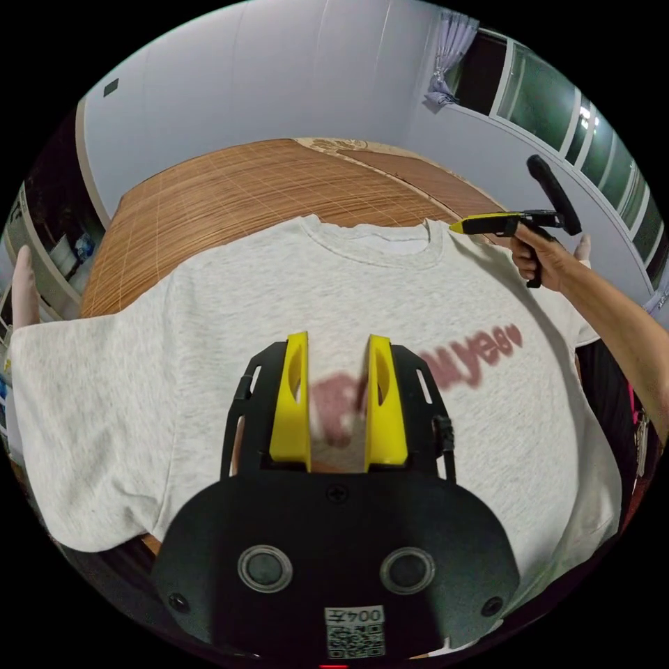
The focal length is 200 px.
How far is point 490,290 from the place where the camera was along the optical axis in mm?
279

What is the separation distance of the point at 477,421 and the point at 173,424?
305 millimetres

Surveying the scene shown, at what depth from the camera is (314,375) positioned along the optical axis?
7.00 inches

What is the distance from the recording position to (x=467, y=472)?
14.9 centimetres

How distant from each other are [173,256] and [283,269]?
199 mm

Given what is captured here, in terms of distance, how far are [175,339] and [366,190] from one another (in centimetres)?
49.1

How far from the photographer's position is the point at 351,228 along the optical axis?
28.7 cm

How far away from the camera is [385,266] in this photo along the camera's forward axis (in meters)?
0.258

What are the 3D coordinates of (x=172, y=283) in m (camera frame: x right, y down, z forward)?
(-0.204, -0.071, 0.183)

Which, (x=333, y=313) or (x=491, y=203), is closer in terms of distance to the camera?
(x=333, y=313)

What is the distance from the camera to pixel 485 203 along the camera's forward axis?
0.636 meters

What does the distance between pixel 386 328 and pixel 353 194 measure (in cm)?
35.2

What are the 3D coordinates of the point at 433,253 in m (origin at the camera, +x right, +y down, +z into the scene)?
(0.161, -0.149, 0.293)

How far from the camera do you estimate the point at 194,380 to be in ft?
0.489

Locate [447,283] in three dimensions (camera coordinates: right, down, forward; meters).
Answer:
(0.166, -0.088, 0.266)

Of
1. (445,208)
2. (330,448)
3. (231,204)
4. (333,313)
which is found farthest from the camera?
(445,208)

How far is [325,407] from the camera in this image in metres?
0.166

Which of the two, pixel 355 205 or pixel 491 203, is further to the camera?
pixel 491 203

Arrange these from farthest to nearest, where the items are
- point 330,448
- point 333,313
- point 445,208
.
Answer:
1. point 445,208
2. point 333,313
3. point 330,448

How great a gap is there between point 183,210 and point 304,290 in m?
0.395

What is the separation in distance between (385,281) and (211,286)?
0.711 ft

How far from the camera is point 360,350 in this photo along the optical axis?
0.647 feet

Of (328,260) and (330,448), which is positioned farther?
(328,260)
